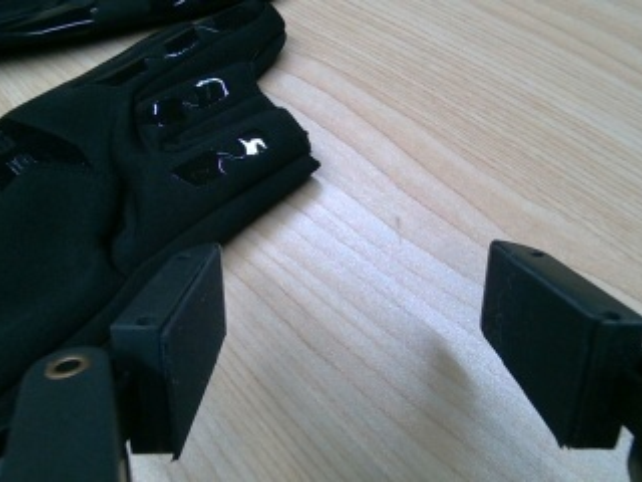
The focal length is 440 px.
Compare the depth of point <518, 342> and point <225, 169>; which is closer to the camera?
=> Point <518, 342>
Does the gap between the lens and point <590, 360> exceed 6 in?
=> No
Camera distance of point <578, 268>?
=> About 5.1 in
